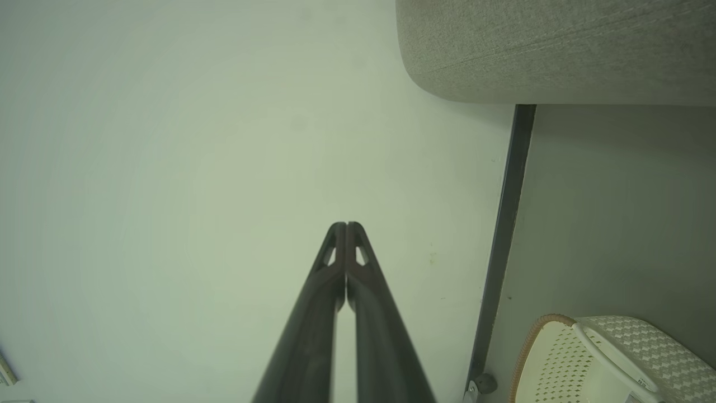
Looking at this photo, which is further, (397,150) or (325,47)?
(397,150)

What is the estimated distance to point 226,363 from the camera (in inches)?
27.94

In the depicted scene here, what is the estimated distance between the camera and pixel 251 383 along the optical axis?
733mm

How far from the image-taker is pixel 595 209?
1.534 ft

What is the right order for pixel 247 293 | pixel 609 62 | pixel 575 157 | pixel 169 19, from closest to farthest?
pixel 609 62
pixel 169 19
pixel 575 157
pixel 247 293

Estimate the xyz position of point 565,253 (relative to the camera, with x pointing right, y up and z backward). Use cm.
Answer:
(41.5, -6.2, -53.3)

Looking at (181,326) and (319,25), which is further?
(181,326)

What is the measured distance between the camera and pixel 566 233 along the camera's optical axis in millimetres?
528

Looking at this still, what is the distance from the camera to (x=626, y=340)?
349mm

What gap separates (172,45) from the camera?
443 millimetres

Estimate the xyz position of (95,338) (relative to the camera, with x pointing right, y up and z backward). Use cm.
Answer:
(-61.8, -27.3, -61.6)

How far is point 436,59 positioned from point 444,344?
2.489 ft

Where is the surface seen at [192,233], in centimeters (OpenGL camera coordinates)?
(-34.8, -2.3, -57.1)

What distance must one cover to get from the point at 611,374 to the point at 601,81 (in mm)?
525

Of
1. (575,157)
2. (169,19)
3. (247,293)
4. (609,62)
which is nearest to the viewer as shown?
(609,62)

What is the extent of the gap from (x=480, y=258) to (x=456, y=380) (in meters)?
0.451

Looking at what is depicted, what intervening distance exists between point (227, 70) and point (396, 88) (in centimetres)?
30.7

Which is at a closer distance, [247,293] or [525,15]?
[525,15]

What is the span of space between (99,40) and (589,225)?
0.894m

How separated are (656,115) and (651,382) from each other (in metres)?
0.355

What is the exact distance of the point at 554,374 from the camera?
1.588ft

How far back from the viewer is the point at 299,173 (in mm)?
561

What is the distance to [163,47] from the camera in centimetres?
44.1
